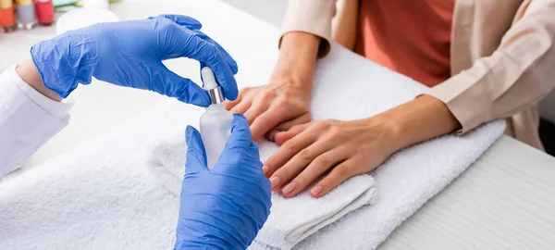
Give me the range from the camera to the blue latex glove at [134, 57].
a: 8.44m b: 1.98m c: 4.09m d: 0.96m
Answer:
d
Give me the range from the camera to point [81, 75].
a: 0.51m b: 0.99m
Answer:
b
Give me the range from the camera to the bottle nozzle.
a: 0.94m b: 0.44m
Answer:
a
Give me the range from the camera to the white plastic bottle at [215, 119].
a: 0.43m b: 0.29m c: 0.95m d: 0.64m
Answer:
c
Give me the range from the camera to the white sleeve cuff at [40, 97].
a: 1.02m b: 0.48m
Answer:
a
